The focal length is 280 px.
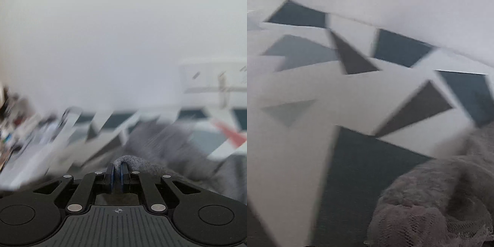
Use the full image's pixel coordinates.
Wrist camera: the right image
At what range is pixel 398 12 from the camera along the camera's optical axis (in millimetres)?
472

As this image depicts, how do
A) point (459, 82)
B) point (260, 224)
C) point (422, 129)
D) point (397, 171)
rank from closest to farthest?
point (260, 224), point (397, 171), point (422, 129), point (459, 82)

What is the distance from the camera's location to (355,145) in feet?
0.890

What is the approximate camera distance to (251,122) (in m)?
0.262

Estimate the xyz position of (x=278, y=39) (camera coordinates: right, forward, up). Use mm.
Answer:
(-139, 390, 127)

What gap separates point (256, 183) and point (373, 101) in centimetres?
16.5

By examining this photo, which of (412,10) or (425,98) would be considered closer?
(425,98)

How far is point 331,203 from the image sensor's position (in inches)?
8.63

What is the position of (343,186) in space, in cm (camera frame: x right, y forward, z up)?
(-2.4, 23.5, -5.2)

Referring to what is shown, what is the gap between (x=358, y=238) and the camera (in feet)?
0.662

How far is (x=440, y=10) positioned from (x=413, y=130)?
268 millimetres

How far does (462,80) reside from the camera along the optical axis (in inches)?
16.62

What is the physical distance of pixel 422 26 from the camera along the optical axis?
481 millimetres

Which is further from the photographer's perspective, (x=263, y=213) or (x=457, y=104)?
(x=457, y=104)

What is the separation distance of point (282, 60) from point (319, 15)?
159 millimetres

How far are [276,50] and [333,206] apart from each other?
244 millimetres

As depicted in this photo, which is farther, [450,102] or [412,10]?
[412,10]

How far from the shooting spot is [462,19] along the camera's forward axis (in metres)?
0.460

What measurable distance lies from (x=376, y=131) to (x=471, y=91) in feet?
0.625

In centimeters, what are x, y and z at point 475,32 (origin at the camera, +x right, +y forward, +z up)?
(18.4, 47.2, 17.2)

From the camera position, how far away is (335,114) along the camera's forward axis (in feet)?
0.970

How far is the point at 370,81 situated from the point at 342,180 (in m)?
0.157

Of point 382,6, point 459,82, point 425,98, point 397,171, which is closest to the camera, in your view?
point 397,171
